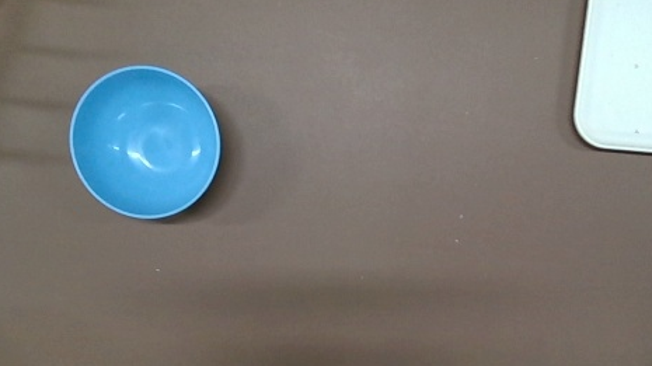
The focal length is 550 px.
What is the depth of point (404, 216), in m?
0.54
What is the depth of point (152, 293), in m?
0.56
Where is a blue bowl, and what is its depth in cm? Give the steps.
Location: (143, 128)
Edge pixels: (145, 66), (145, 218)
Size in the image = 218 - 66 = 152 px
Actual size ~ 13.7 cm
Distance from the camera = focal length * actual size / size in the image = 550 * 13.7 / 152 = 49.6 cm
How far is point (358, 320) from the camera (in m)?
0.56
